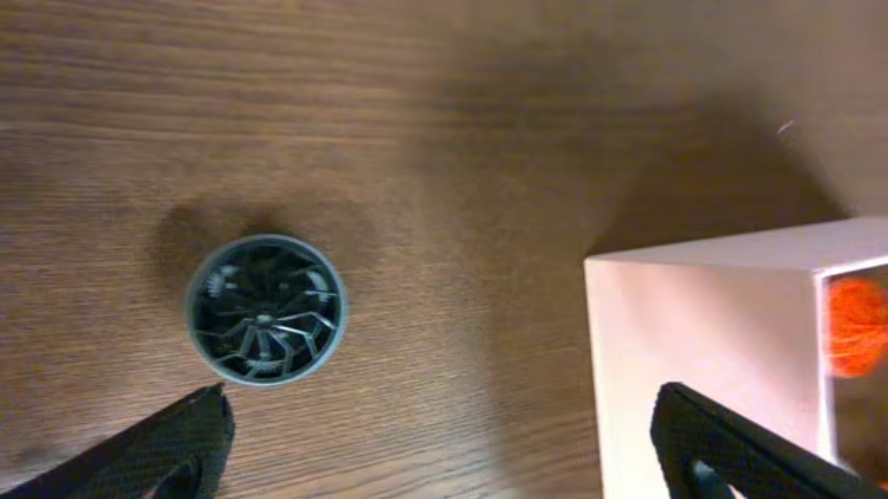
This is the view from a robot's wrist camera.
the grey round wheel-like toy at (264, 308) along-axis offset from the fingertips: 6.4 centimetres.
gripper tip distance to the orange toy at (858, 326): 24.3 centimetres.
the grey round wheel-like toy at (264, 308) horizontal side vs hand: Left.
